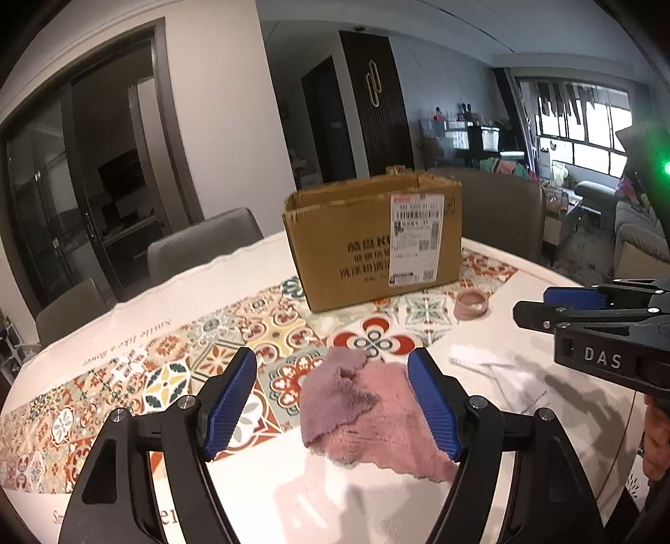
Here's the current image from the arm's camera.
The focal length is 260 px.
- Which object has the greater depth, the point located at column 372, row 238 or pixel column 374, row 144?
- pixel column 374, row 144
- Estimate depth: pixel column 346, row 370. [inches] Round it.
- 8 in
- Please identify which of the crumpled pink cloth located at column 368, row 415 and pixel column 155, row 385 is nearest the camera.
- the crumpled pink cloth located at column 368, row 415
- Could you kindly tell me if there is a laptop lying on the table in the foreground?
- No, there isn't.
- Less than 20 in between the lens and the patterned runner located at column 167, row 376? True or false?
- true
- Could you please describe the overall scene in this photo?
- The photo shows a table in a home, with a cardboard box, a pink cloth and a few other items on a covering decorated with colourful tiles. Grey chairs stand around the table, and a living area with bright windows is visible in the background. Black gripper jaws with blue pads reach in from the bottom edge, and part of another black device is on the right.
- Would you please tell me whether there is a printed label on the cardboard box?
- Yes, there is a white printed label on the box.
